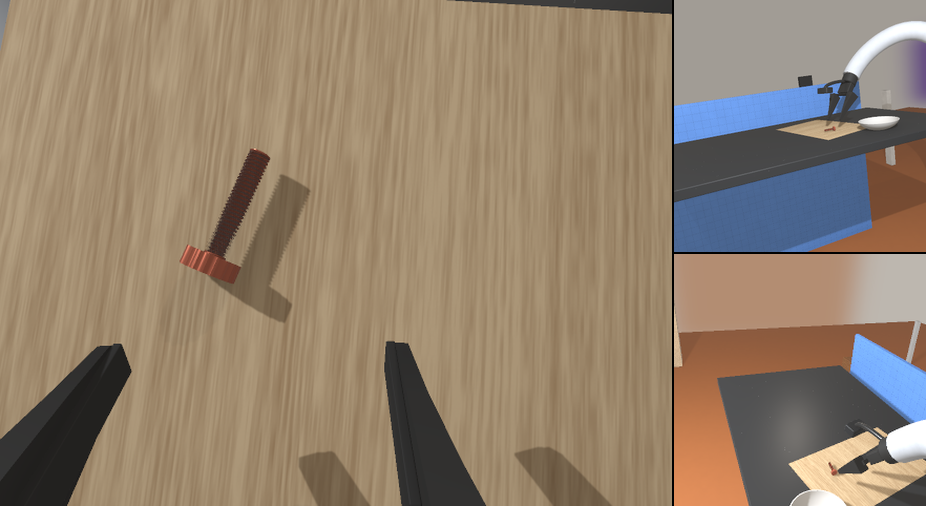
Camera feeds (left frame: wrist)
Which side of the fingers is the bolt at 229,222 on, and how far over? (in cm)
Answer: Close to 1.5 centimetres to the left.
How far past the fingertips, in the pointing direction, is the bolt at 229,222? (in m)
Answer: 0.047 metres along the approach axis.
